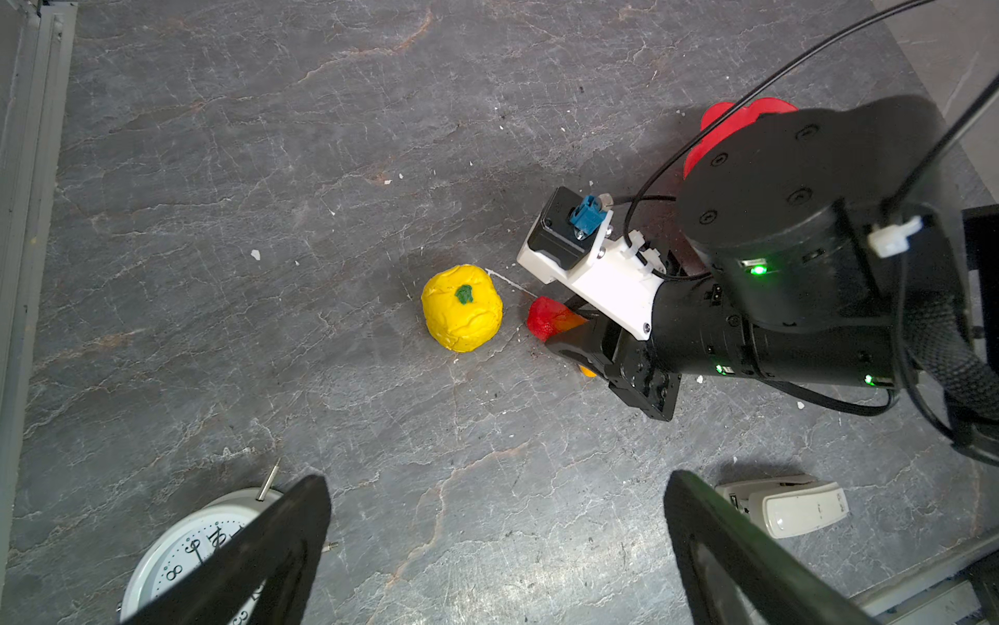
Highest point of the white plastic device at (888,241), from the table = 0.235m
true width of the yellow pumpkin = 0.058m
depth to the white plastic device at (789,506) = 0.281m
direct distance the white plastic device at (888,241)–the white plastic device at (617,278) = 0.120m
